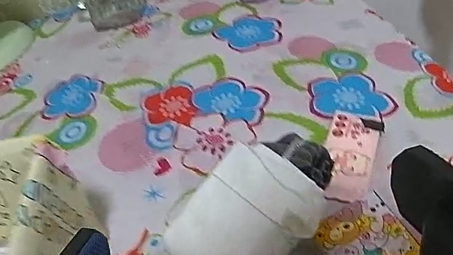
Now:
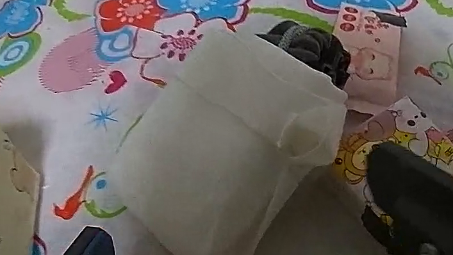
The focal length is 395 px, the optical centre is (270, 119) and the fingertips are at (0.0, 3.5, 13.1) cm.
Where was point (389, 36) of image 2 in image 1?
[369, 140]
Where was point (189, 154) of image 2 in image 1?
[220, 227]
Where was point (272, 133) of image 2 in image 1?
[275, 216]
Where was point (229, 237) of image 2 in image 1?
out of view
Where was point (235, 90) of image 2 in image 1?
[251, 186]
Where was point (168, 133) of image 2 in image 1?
[206, 211]
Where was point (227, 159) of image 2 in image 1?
[245, 231]
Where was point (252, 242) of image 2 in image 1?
out of view
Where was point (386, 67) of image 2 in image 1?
[363, 165]
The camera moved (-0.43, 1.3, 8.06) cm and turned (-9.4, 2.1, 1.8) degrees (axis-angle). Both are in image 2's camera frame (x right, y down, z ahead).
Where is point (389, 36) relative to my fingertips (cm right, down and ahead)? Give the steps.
Match in image 1: (369, 140)
Lens distortion: too large to triangulate
Estimated depth ≈ 22.1 cm
Right of the camera ≈ 7.0 cm
Down from the camera ≈ -4.9 cm
From the fingertips = (right, down, depth) - fingertips = (7.0, -4.9, 22.1) - (0.0, 3.5, 13.1) = (7.0, -8.4, 9.0) cm
Would the fingertips close on that exact spot? no
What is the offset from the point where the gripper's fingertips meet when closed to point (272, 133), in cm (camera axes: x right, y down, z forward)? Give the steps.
Match in image 1: (275, 216)
Lens distortion: too large to triangulate
Estimated depth ≈ 13.1 cm
Right of the camera = (x - centre x) * depth / focal length = (272 - 270) * 13.1 / 395 = 0.1 cm
Down from the camera = (y - centre y) * depth / focal length = (133 - 119) * 13.1 / 395 = 0.5 cm
From the fingertips = (right, down, depth) - fingertips = (0.1, 0.5, 13.1) - (0.0, 3.5, 13.1) = (0.1, -3.0, 0.0) cm
Would the fingertips close on that exact spot? no
